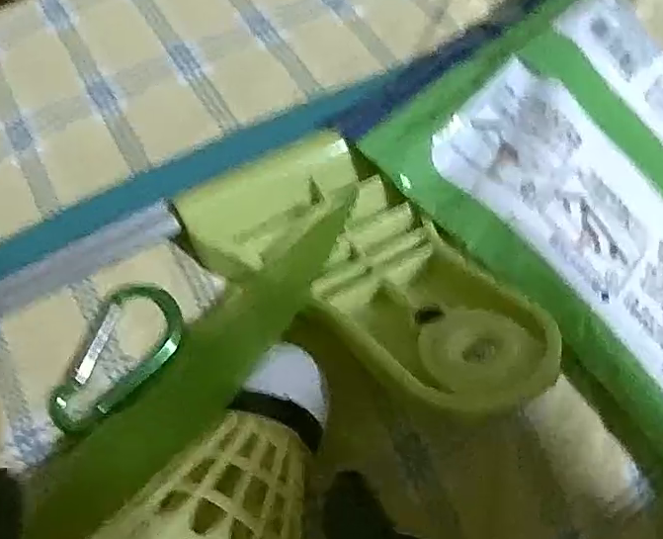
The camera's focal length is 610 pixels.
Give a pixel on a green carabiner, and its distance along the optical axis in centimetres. (118, 356), 13 cm
